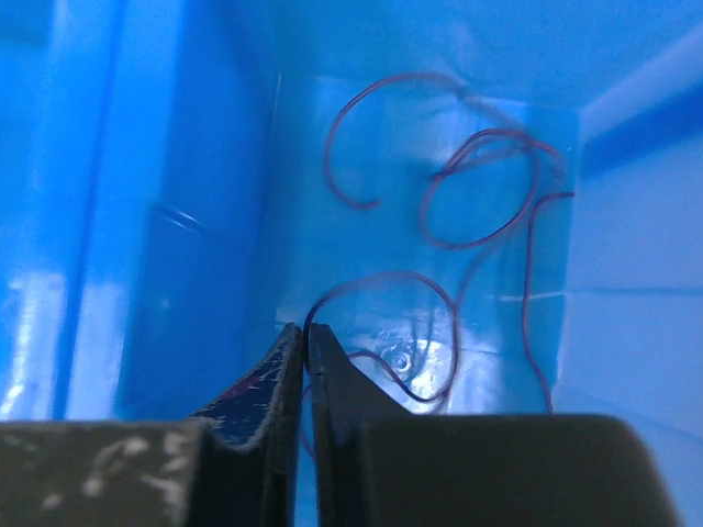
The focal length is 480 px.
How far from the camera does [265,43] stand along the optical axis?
0.521 feet

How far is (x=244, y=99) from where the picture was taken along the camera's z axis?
0.141 metres

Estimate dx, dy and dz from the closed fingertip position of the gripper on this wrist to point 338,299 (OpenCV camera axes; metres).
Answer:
(0.008, -0.007, 0.040)

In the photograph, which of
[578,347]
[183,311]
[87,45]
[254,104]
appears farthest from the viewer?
[578,347]

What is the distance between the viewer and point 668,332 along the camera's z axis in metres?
0.133

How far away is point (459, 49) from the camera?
0.563 feet

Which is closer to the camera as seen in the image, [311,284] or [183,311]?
[183,311]

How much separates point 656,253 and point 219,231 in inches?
4.94

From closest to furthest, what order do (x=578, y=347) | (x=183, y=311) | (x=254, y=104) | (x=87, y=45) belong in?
1. (x=87, y=45)
2. (x=183, y=311)
3. (x=254, y=104)
4. (x=578, y=347)

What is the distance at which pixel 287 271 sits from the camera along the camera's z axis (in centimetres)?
18.7

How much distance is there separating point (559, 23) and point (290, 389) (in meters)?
0.137

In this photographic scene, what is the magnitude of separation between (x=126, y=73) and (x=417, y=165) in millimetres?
130

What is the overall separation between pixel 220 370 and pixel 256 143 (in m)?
0.078

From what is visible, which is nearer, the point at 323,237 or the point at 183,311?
the point at 183,311

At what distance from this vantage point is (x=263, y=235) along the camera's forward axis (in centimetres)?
18.7

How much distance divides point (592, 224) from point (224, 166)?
131 millimetres

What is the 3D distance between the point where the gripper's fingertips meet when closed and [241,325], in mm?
42

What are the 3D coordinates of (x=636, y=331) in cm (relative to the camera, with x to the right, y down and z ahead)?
(8.4, 2.0, 14.5)

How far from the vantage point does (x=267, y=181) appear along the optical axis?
0.615 ft

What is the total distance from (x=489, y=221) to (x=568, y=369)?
0.063m

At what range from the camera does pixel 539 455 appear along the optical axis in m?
0.033

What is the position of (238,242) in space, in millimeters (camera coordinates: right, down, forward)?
(-38, -7, 159)

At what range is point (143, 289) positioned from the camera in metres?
0.088

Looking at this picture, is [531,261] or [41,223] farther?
[531,261]

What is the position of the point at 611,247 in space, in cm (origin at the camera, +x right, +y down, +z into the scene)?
(8.6, -0.5, 16.3)

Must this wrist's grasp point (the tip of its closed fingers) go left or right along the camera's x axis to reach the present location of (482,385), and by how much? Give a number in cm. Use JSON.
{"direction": "right", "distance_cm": 6.5}

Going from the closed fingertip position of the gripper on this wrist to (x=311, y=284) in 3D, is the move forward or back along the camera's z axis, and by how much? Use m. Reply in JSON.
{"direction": "forward", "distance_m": 0.039}
